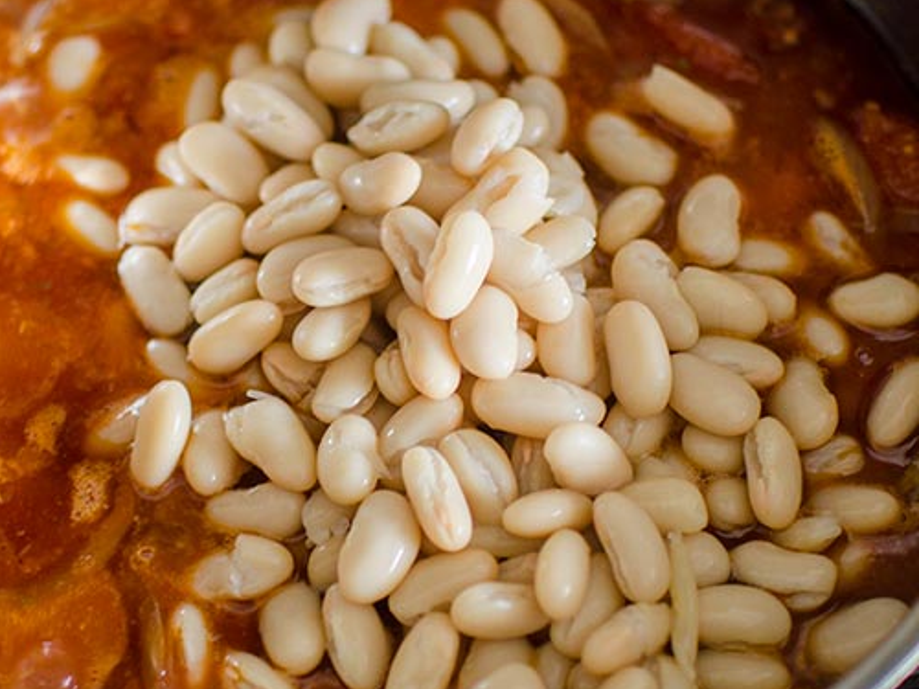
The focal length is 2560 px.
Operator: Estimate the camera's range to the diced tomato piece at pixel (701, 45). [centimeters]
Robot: Maybe 46.8 cm.
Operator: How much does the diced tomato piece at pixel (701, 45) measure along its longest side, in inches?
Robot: Maybe 1.0 in.
